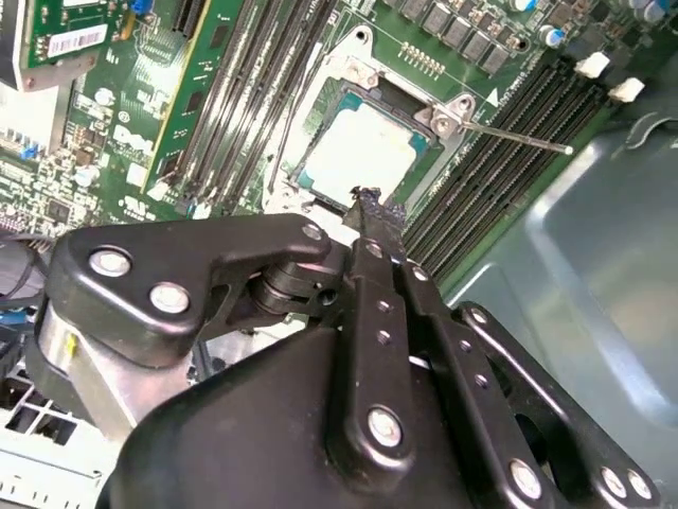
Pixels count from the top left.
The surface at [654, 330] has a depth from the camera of 138 mm.
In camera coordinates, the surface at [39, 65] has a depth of 131 mm.
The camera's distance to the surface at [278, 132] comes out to 203 mm.
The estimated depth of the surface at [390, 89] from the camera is 190 mm.
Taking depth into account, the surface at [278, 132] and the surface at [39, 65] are 97 mm apart.
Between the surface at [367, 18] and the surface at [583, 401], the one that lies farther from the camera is the surface at [367, 18].
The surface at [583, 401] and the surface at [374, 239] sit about 95 mm from each other.
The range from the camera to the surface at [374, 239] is 139 mm.
